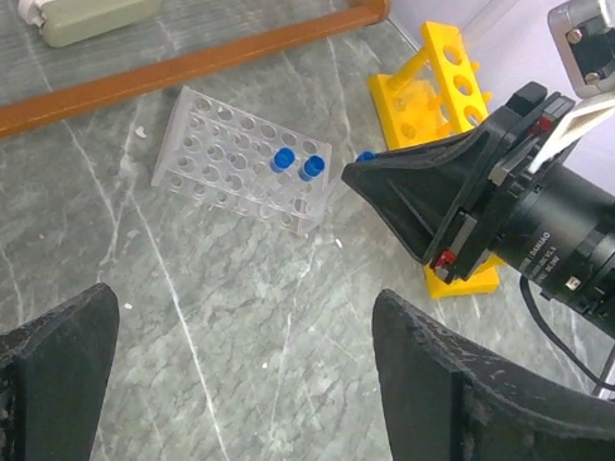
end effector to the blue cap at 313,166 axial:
194 mm
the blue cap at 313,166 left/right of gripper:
Right
